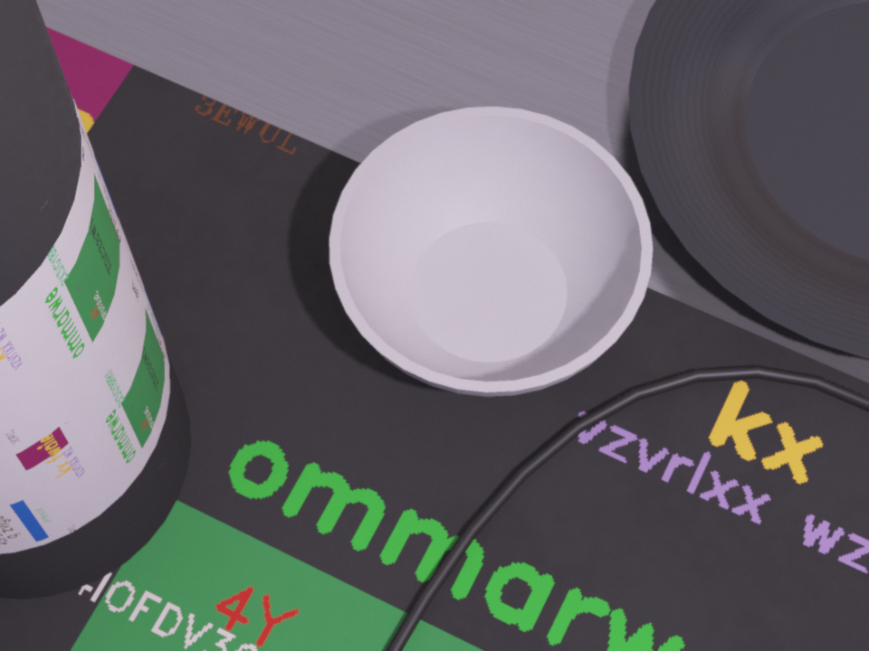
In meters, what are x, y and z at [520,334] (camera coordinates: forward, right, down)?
(0.486, 0.025, 0.003)

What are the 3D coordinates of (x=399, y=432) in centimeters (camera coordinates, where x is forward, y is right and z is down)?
(47.8, -1.0, 3.0)

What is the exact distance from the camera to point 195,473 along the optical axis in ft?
1.55

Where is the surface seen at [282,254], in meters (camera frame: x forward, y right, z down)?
(0.502, -0.045, -0.021)

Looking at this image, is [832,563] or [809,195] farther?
[809,195]

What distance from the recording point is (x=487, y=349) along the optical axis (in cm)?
48.4

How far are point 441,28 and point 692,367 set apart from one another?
139 mm

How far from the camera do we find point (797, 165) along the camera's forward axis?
1.669ft

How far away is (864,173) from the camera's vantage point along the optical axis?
1.664 ft

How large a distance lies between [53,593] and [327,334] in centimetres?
10.6

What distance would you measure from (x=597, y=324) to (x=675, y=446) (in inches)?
1.61

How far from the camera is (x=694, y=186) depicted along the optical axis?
19.53 inches

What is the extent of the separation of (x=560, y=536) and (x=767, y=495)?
59 mm

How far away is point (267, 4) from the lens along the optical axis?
542mm

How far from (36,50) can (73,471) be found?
0.13 meters

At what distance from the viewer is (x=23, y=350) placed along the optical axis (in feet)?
1.12

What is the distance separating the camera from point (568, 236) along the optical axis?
0.49 meters

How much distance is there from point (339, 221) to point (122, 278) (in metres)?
0.10

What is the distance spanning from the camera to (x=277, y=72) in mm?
531

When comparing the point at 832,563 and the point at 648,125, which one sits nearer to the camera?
the point at 832,563
